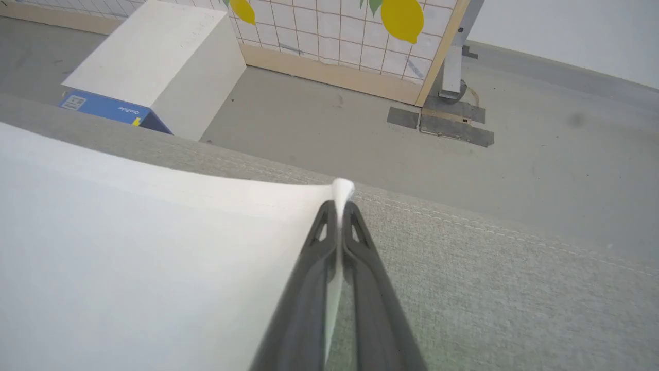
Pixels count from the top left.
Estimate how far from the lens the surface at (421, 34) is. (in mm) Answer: ~437 millimeters
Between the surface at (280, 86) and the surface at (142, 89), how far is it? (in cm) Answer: ~28.6 centimeters
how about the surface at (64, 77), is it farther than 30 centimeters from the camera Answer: yes
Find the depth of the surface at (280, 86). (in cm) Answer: ~61.6 centimeters
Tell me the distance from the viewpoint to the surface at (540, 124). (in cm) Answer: ~56.2 centimeters
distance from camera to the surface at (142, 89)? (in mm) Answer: ~434 millimeters
